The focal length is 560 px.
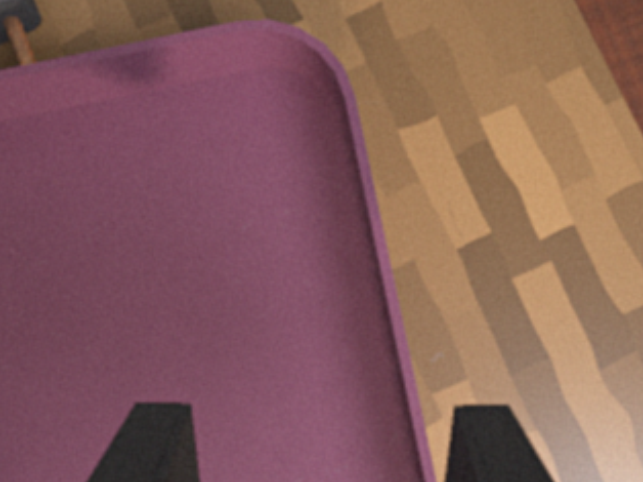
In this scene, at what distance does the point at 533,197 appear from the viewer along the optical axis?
0.535 ft

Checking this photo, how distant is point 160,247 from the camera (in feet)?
0.534

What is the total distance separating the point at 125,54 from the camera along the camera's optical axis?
14.7 centimetres

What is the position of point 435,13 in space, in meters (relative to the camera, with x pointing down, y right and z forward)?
(-0.068, 0.035, 0.172)

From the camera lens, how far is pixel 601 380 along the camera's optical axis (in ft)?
0.509

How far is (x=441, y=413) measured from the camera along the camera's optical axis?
156mm

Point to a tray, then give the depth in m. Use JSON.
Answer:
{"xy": [121, 290], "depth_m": 0.161}

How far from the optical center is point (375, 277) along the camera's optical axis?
159 millimetres

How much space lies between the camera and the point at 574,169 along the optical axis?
16.4 centimetres

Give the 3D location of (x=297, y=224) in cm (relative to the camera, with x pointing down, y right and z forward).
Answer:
(-0.4, -0.7, 16.2)

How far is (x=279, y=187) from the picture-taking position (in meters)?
0.164
